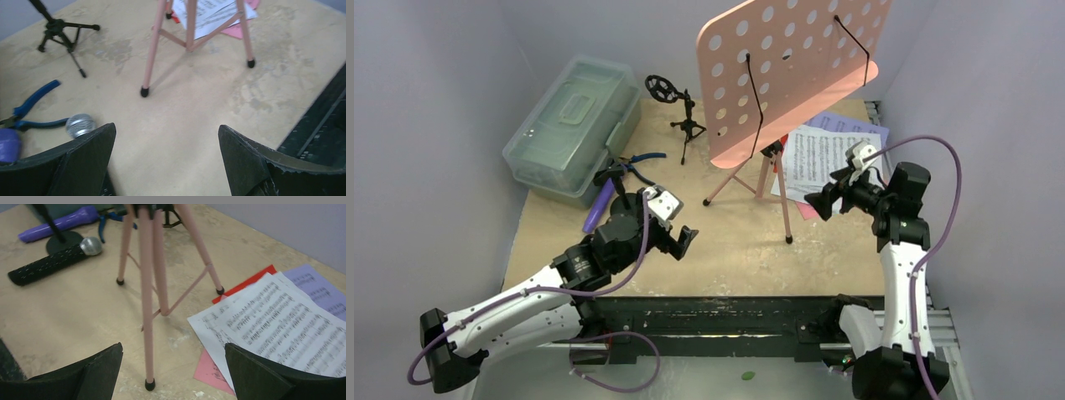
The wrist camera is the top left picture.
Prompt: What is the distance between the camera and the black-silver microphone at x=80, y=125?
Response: Depth: 32.7 cm.

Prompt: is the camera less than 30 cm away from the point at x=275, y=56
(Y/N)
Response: N

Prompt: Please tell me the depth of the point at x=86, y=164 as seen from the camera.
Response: Close to 9.8 cm.

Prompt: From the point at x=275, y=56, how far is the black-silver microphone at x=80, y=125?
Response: 46.9 cm or so.

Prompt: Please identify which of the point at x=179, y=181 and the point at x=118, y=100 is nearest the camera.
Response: I'd say the point at x=179, y=181.

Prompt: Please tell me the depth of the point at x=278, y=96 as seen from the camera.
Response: The camera is 38.9 cm from the point at x=278, y=96.

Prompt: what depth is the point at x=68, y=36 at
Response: That's 49.5 cm.

